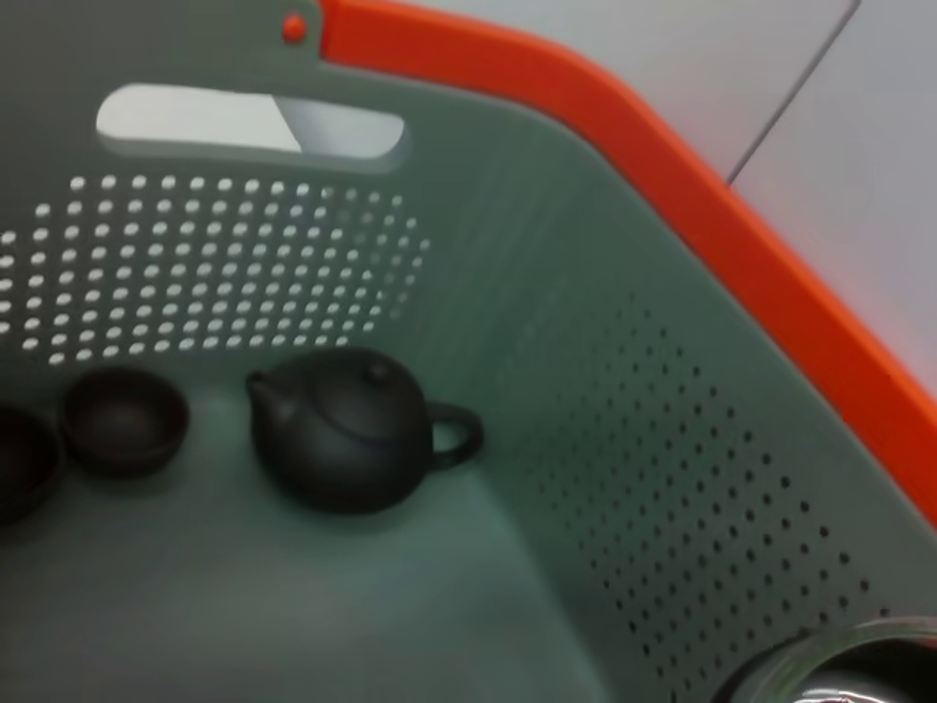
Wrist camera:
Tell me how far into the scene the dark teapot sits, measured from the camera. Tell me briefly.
Looks like 0.362 meters.
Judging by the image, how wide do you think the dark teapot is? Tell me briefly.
Approximately 0.074 meters.
